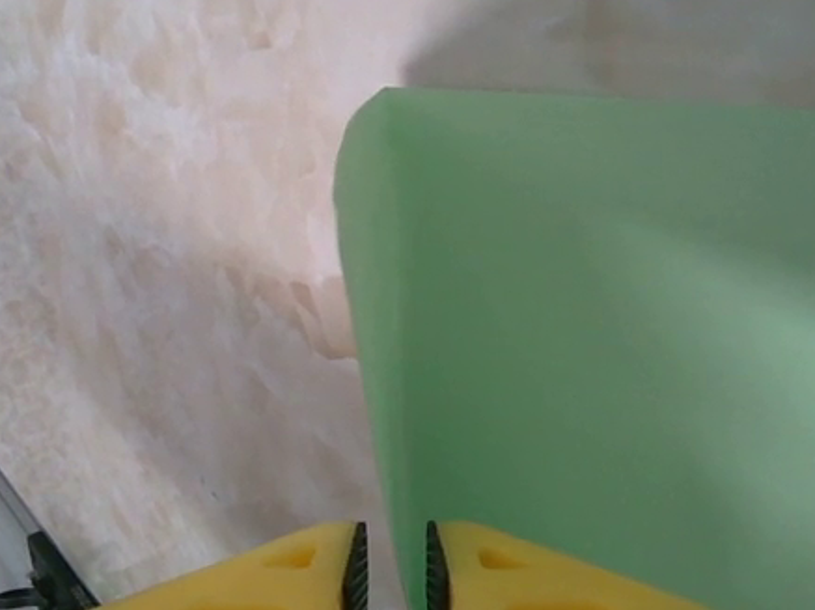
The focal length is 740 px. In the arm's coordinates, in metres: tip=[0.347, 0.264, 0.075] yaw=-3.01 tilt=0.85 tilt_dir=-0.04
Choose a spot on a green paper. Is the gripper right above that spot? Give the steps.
Green paper: pixel (623, 303)
Spot straight below the gripper: (648, 401)
Gap right in the picture ≈ -0.007 m
Gap up in the picture ≈ 0.017 m
Picture right, in the arm's axes = (cos(yaw), sin(yaw)) = (cos(-3.01), sin(-3.01)) = (-0.991, -0.131)
Picture up, in the arm's axes = (-sin(yaw), cos(yaw)) = (0.131, -0.991)
Move = gap right × picture right + gap up × picture up = -0.007 × (-0.991, -0.131) + 0.017 × (0.131, -0.991) = (0.009, -0.016) m
Goal = tip + move = (0.347, 0.264) + (0.009, -0.016) = (0.356, 0.248) m
Distance to move = √(0.009² + (-0.016)²) = 0.018 m
Lined up (within 0.02 m)? 0.018 < 0.02, so yes
